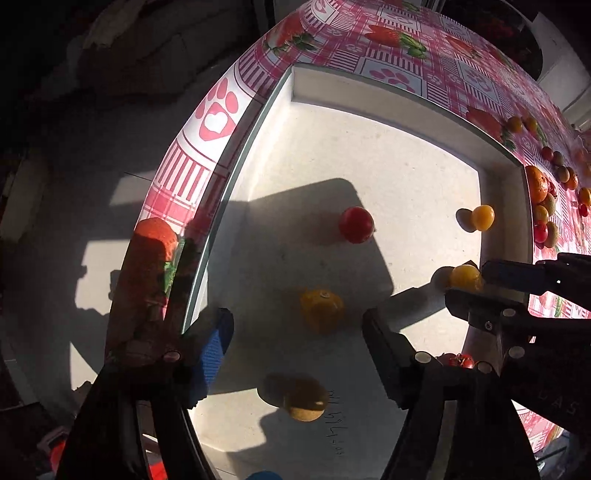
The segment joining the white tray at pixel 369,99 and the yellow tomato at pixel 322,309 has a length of 15 centimetres.
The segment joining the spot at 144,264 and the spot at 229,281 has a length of 5 centimetres.
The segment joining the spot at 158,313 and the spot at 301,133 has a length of 16 centimetres.
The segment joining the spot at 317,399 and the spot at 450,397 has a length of 7 centimetres.
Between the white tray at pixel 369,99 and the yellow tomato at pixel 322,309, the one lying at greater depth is the white tray.
